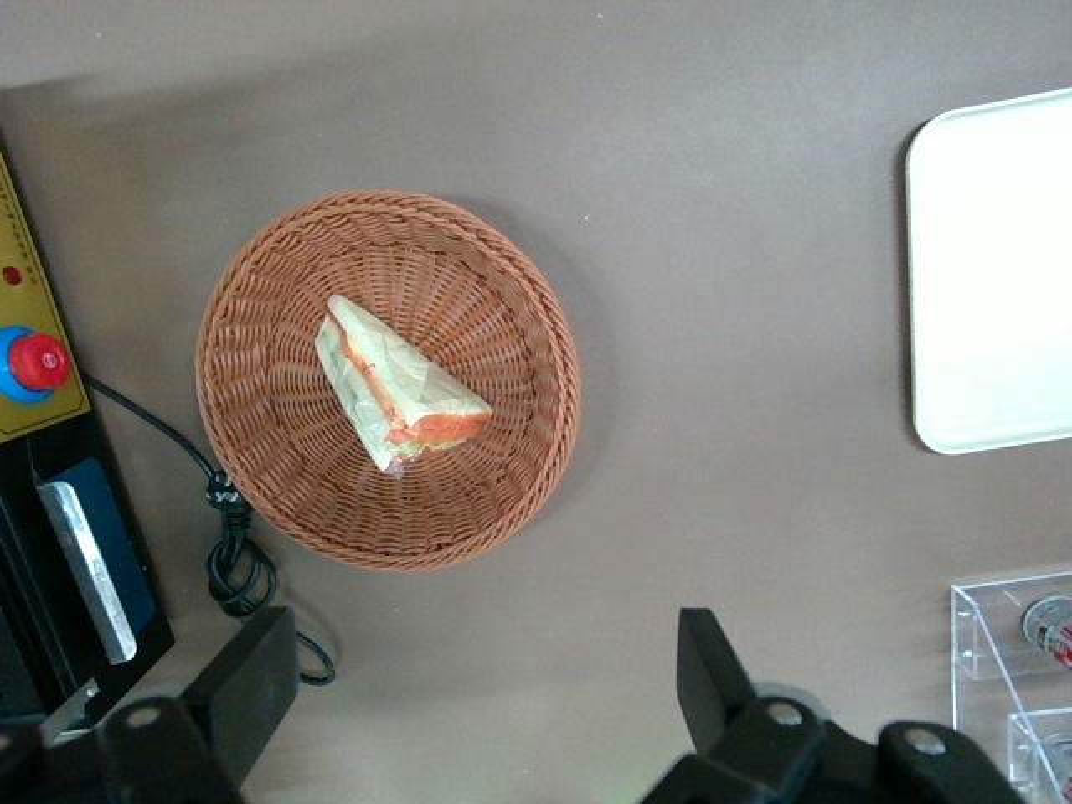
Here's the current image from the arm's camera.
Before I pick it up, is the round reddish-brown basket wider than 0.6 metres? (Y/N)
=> N
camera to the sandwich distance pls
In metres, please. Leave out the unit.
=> 0.438
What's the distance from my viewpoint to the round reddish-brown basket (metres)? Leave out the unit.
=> 0.524
